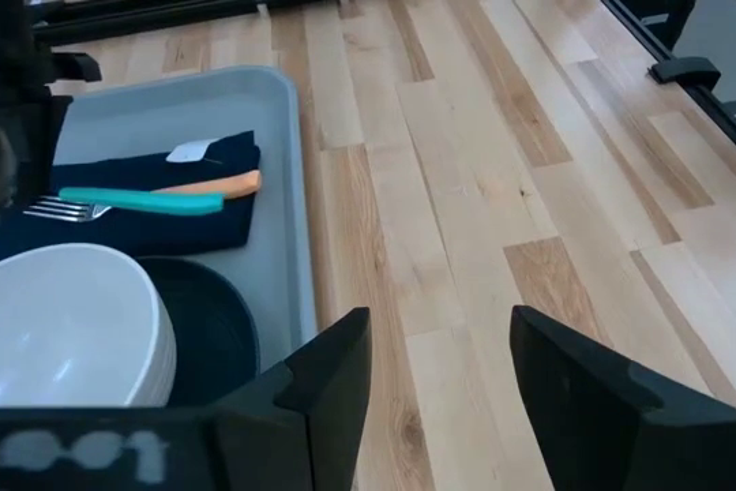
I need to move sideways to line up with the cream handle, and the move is 15.2 centimeters to the left.
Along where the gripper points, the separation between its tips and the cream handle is 26.7 centimeters.
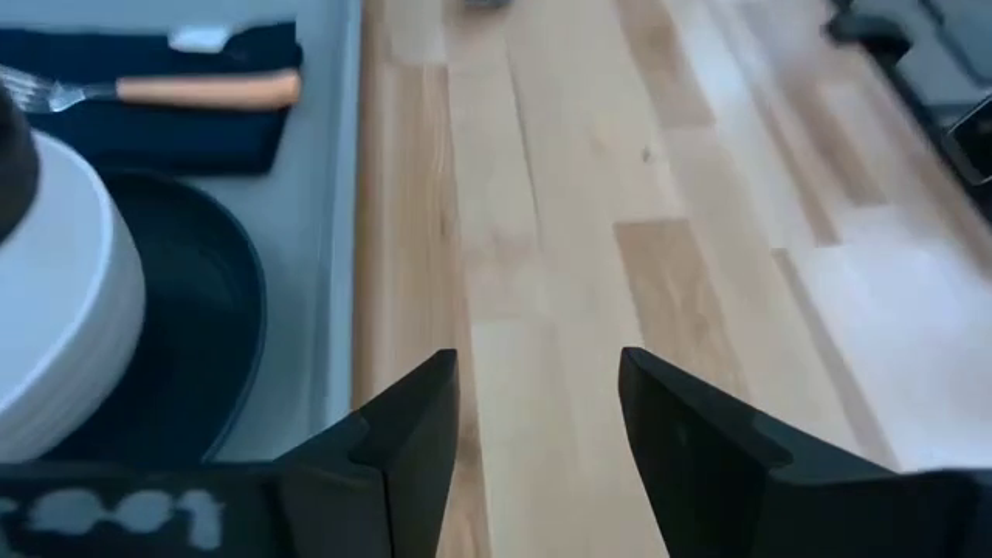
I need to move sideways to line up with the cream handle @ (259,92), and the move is 15.6 centimeters to the left.
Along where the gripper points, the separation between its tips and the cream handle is 22.6 centimeters.
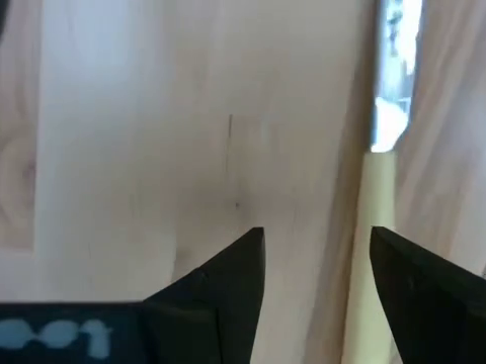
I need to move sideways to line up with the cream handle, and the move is 2.1 centimeters to the right.
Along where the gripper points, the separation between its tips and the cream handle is 0.9 centimeters.
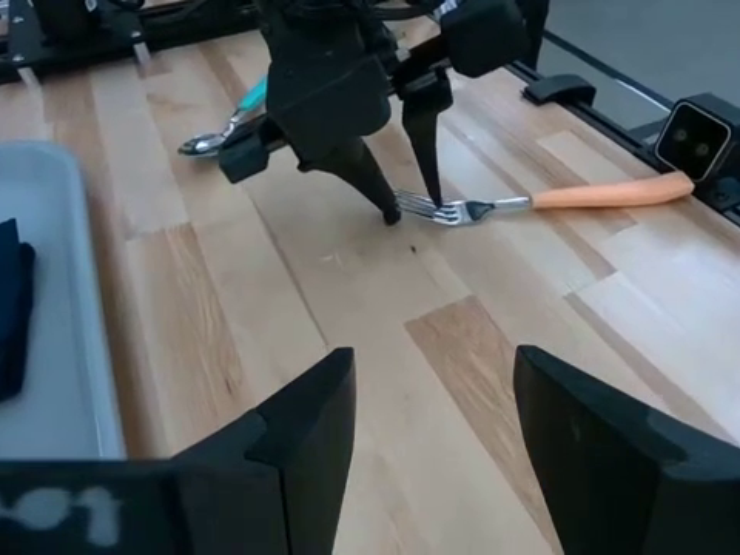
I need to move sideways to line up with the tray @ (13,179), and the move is 29.3 centimeters to the left.
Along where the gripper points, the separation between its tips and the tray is 27.1 centimeters.
